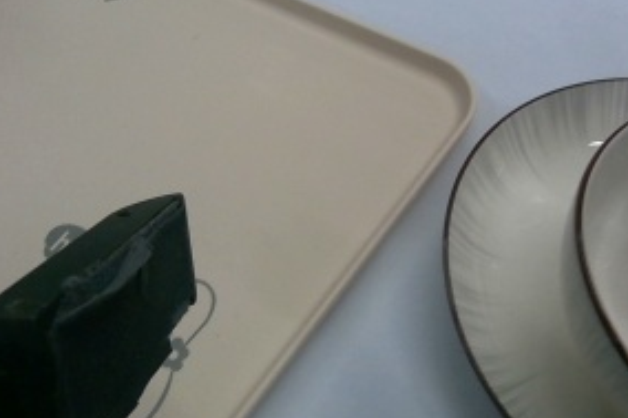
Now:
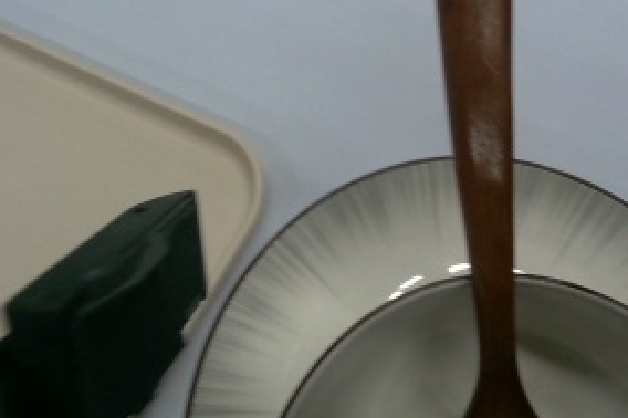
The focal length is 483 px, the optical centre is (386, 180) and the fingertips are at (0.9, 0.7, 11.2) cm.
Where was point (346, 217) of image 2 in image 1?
[555, 114]
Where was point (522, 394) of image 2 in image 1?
out of view
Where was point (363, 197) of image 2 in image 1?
[571, 99]
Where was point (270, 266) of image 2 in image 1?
[499, 139]
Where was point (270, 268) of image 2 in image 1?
[499, 140]
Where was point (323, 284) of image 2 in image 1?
[530, 165]
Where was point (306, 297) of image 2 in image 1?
[517, 175]
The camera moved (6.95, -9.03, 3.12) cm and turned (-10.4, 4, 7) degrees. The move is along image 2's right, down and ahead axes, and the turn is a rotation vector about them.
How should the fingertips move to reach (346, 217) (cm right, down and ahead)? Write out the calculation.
Match in image 1: (555, 114)
Lens distortion: small
Without the rotation = (555, 114) rotated by (10.4, -4, -7) degrees = (510, 5)
Parallax in y = 5 - 217 = -212 px
Pixels from centre = 5 - 180 = -175 px
Depth = (focal length * move down - pixels from centre * move ahead) / parallax = (483 * (-9.03) - (-175) * 3.12) / (-212) = (-4361.49 - (-546)) / (-212) = -3815.49 / (-212) = 18.0 cm
Right of the camera = (x - centre x) * depth / focal length = (346 - 386) * 18.0 / 483 = -1.5 cm
Down from the camera = (y - centre y) * depth / focal length = (217 - 180) * 18.0 / 483 = 1.4 cm
Offset = (right, down, depth) - fingertips = (-1.5, 1.4, 18.0) - (0.9, 0.7, 11.2) = (-2.4, 0.7, 6.8) cm
Between the fingers? no
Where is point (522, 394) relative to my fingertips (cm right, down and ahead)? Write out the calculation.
Match in image 1: out of view, so can't triangulate
Depth by eye ~ 11.7 cm
Right of the camera = (x - centre x) * depth / focal length = (522 - 386) * 11.7 / 483 = 3.3 cm
Down from the camera = (y - centre y) * depth / focal length = (394 - 180) * 11.7 / 483 = 5.2 cm
Offset = (right, down, depth) - fingertips = (3.3, 5.2, 11.7) - (0.9, 0.7, 11.2) = (2.4, 4.5, 0.5) cm
Between the fingers? no
